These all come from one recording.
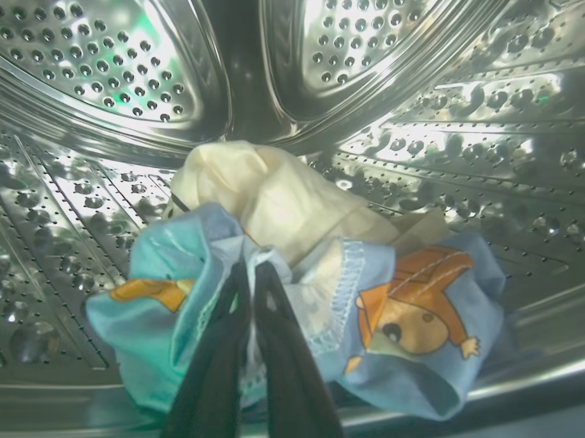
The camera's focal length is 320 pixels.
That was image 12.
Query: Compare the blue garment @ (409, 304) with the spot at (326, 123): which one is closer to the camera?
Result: Should be the blue garment @ (409, 304).
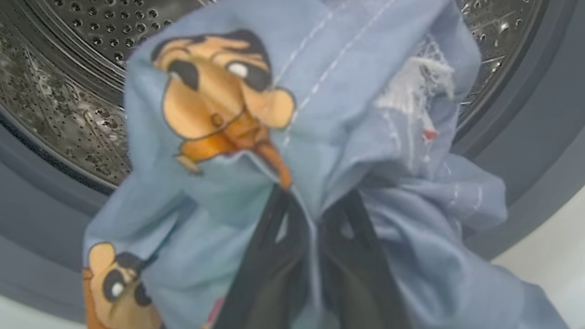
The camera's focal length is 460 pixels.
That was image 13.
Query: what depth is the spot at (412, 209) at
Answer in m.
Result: I'd say 0.098 metres.
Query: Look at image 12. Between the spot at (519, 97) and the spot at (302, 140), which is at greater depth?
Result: The spot at (302, 140) sits farther back.
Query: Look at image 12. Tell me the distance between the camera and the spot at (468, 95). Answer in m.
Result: Approximately 0.268 metres.
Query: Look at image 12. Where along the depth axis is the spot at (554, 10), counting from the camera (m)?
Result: Close to 0.221 metres.
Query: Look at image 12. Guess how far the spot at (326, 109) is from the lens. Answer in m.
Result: Close to 0.329 metres.
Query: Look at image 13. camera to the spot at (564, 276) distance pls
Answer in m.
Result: About 0.267 metres from the camera.
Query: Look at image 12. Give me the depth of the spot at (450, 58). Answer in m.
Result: Roughly 0.276 metres from the viewpoint.
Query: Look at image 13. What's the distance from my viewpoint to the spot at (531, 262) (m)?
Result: I'd estimate 0.257 metres.
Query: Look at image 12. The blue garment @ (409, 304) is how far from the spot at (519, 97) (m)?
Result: approx 0.218 metres
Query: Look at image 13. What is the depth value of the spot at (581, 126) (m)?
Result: Maybe 0.205 metres.
